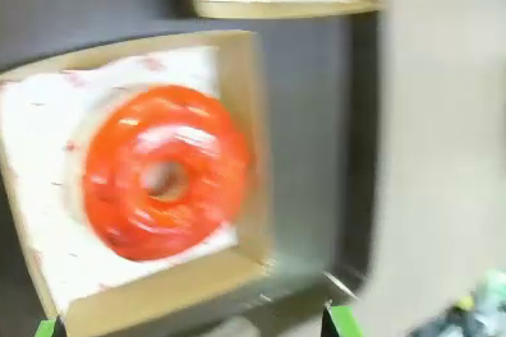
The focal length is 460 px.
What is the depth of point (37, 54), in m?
0.225
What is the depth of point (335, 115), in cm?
31.3
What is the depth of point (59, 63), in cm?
20.2
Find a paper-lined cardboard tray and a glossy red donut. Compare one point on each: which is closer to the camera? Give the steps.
Paper-lined cardboard tray: pixel (130, 294), depth ≈ 26.2 cm
Glossy red donut: pixel (176, 128), depth ≈ 22.4 cm
Compare the depths: 22.4 < 26.2
Closer: glossy red donut
